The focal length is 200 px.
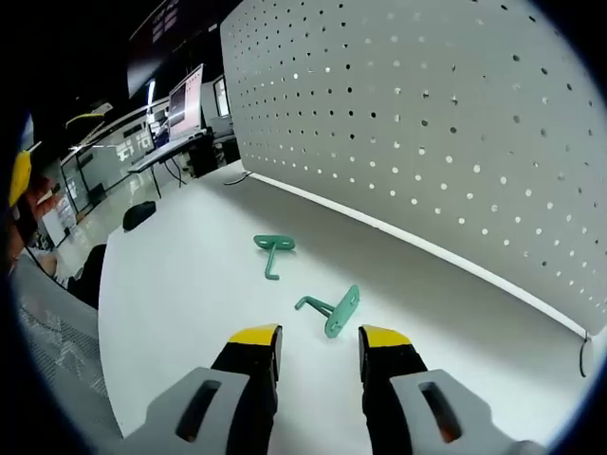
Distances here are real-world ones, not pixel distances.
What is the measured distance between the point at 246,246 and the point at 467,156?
0.792ft

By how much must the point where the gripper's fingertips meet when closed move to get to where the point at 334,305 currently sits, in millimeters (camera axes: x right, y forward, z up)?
(4, 28, -4)

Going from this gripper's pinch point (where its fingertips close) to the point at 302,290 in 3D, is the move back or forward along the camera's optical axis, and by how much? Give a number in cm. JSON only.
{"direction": "forward", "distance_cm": 4.3}

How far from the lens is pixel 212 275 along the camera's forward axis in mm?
191

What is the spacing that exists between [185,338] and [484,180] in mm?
286

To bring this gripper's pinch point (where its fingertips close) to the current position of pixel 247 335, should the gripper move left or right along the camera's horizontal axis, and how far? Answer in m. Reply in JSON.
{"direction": "left", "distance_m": 0.045}

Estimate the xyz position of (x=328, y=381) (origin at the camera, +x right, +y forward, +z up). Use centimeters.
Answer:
(0.9, 10.6, -9.9)

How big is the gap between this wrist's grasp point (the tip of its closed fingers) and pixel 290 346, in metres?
0.04

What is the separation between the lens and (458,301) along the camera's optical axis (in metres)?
0.14

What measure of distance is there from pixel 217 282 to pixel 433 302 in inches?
8.10

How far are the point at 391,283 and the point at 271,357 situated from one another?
128 mm

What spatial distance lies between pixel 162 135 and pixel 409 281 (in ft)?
16.26

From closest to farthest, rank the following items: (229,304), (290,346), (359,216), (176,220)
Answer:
(290,346), (229,304), (359,216), (176,220)

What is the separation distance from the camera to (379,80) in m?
0.13

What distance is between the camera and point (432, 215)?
170mm

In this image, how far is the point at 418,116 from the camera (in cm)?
13.1

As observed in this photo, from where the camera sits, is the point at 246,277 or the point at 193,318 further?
the point at 246,277

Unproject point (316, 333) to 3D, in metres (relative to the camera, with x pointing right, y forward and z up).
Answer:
(0.001, 0.138, -0.076)

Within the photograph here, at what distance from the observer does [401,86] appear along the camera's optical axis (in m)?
0.12

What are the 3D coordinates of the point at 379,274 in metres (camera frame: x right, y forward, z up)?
(0.059, 0.176, -0.039)

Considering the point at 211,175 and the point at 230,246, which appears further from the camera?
the point at 211,175

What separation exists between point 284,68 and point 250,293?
0.878 ft

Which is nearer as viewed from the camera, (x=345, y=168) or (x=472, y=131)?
(x=472, y=131)

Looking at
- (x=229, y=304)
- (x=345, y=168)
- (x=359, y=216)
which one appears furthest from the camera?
(x=359, y=216)

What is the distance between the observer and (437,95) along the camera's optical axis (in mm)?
107

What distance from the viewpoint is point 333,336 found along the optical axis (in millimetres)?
130

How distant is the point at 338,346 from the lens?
5.01 inches
